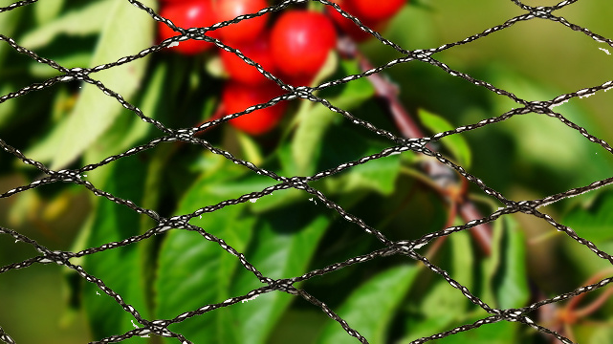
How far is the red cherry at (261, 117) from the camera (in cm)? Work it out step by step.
Edge pixels: (221, 106), (286, 106)
Real span ≈ 2.1 cm
Span in pixels = 286 - 221 = 65 px
Focal length ≈ 5020 px
Depth = focal length * real span / span in pixels = 5020 * 2.1 / 65 = 162.2 cm
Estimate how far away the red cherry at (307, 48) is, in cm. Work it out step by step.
Edge pixels: (304, 9), (304, 79)
Real span ≈ 2.2 cm
Span in pixels = 79 - 9 = 70 px
Depth = focal length * real span / span in pixels = 5020 * 2.2 / 70 = 157.8 cm
